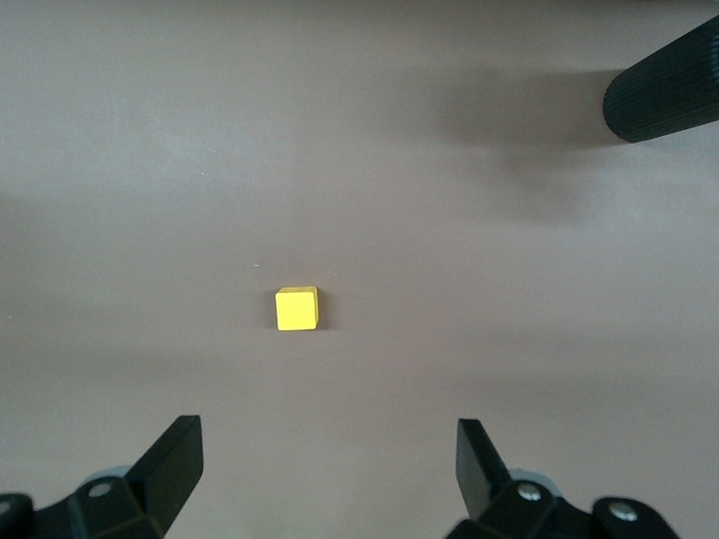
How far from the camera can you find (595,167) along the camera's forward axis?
1.899 ft

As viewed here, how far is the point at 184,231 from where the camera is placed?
0.605 meters

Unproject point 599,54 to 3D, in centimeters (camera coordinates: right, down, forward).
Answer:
(30.9, -28.2, 56.0)

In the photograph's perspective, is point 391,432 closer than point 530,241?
No

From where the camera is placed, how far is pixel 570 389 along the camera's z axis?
0.617m

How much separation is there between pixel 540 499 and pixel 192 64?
63.8cm

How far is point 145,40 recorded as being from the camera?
0.574 metres

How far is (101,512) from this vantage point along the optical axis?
0.323ft

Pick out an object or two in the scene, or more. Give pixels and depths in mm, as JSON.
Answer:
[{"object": "block", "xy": [298, 309], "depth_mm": 556}]

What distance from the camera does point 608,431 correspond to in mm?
624

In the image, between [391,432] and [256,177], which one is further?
[391,432]

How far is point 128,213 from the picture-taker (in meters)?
0.604

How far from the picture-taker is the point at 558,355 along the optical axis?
612 millimetres

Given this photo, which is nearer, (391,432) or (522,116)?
(522,116)

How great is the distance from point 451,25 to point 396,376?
48.0cm

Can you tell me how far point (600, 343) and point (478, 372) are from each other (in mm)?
176

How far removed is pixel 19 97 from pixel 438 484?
80.4 cm

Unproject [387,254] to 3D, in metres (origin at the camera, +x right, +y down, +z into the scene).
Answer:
(0.034, -0.023, 0.601)
